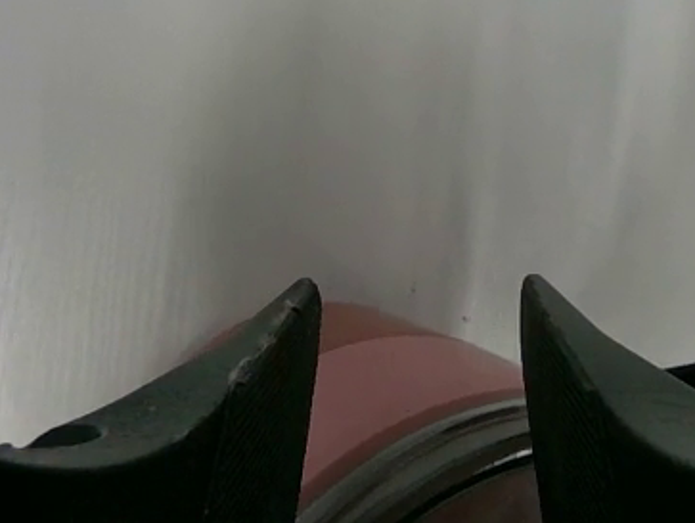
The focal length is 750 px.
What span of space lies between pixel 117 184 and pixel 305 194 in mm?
70

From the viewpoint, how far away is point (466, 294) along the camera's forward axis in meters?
0.330

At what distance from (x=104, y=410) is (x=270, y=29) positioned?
22.9 cm

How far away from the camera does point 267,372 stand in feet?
0.333

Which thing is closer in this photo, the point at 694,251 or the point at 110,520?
the point at 110,520

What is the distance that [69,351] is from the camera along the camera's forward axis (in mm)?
281

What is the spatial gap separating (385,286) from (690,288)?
16.8 centimetres

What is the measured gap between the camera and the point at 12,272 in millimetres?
272

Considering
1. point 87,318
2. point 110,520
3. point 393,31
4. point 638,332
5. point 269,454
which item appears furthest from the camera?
point 638,332

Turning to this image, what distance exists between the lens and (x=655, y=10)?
1.146 ft

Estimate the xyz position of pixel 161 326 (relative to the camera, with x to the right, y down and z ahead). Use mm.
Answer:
(-69, 24, 290)

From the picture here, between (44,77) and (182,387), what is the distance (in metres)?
0.210

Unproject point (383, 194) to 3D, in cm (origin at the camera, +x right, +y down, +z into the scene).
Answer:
(1.6, -2.8, 31.3)

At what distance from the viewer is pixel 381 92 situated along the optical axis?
0.308 meters

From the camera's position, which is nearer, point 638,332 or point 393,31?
point 393,31

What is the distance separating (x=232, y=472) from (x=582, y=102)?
0.985 feet

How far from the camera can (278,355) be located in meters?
0.108

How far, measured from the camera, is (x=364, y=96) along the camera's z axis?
1.005 feet

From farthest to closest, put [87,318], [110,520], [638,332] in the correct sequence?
[638,332] > [87,318] > [110,520]

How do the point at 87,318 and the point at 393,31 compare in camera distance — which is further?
the point at 393,31

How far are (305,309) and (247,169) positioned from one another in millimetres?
173

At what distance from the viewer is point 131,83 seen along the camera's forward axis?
0.911ft

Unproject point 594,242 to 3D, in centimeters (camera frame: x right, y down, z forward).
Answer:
(11.8, -0.9, 34.9)
